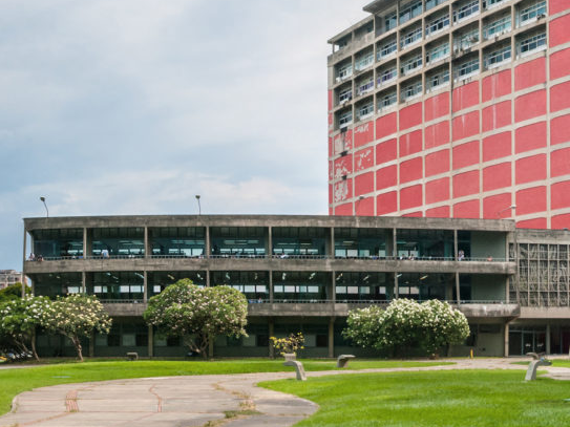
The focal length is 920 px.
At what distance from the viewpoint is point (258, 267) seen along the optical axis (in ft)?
236

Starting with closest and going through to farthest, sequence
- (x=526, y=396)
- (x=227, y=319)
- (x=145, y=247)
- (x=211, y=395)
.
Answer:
(x=526, y=396) < (x=211, y=395) < (x=227, y=319) < (x=145, y=247)

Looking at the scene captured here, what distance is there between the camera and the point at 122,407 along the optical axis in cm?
2291

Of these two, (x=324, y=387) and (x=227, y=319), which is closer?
(x=324, y=387)

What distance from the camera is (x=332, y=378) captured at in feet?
114

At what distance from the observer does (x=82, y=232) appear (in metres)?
78.0

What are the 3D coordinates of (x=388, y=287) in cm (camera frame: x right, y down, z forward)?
(863, 617, 7563)

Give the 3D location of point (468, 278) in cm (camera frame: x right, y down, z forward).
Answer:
(1551, 550, 7656)

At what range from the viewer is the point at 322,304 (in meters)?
72.1

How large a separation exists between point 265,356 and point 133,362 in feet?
80.1

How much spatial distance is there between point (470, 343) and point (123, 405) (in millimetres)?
57088

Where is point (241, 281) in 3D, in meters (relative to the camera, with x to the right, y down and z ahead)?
(-3.41, 5.50, 74.73)

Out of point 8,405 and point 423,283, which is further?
point 423,283

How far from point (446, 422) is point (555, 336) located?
66542 mm

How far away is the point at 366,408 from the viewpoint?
19186 millimetres

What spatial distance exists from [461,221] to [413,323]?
1638 cm

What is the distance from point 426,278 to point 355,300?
6230 millimetres

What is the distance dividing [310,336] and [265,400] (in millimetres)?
50792

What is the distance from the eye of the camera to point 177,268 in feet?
237

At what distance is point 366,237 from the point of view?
77500 millimetres

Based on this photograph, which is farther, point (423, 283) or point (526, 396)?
point (423, 283)

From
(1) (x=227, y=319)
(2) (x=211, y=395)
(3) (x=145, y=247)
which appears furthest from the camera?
(3) (x=145, y=247)

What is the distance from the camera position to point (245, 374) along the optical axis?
43529 mm
